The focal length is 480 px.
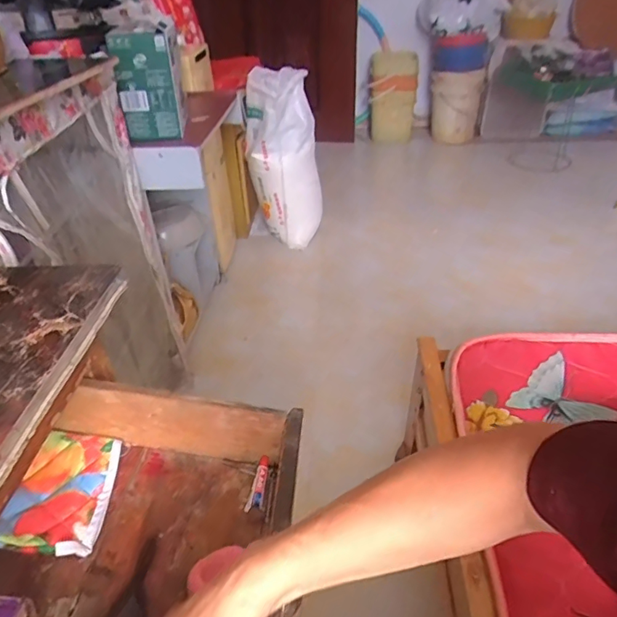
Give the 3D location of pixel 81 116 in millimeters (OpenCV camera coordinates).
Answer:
(-393, -334, 825)

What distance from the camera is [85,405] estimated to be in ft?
1.67

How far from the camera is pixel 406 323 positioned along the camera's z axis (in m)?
1.68

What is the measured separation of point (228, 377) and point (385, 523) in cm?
125.9

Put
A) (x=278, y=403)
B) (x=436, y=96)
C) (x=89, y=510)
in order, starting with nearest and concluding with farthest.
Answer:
(x=89, y=510) < (x=278, y=403) < (x=436, y=96)

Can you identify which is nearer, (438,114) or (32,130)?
(32,130)

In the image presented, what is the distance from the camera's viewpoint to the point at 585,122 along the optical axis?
195.9 cm

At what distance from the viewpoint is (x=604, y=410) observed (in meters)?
0.80

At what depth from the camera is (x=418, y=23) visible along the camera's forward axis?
84.85 inches

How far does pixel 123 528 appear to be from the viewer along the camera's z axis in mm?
477

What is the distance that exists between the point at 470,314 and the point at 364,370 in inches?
19.86

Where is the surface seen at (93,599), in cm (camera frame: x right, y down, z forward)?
(-18.8, 25.5, 41.7)

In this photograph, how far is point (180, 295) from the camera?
4.954 ft

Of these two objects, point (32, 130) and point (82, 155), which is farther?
point (82, 155)

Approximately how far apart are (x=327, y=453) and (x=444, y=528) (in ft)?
3.22

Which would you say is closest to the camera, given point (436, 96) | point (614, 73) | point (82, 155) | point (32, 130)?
point (32, 130)

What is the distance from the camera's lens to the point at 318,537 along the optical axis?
31.7cm

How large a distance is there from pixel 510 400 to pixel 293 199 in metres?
1.32

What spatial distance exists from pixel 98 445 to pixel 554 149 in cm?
224.0

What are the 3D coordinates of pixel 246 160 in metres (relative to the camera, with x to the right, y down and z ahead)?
(-0.247, -0.590, 1.897)

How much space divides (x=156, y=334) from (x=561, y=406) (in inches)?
35.64

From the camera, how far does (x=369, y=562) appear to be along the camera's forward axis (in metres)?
0.33

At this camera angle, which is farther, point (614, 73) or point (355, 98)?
point (355, 98)
